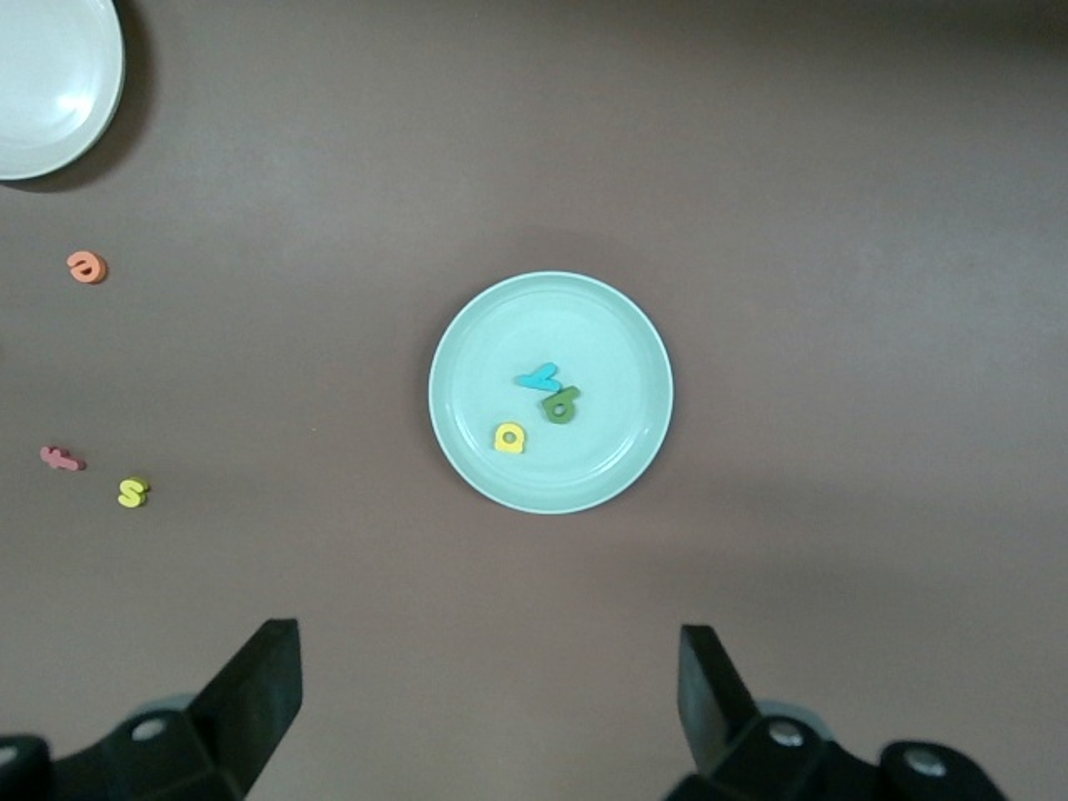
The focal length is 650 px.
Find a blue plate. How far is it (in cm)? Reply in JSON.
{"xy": [564, 321], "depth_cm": 53.2}
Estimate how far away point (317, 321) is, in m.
0.541
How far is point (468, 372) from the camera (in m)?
0.537
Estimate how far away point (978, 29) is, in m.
0.505
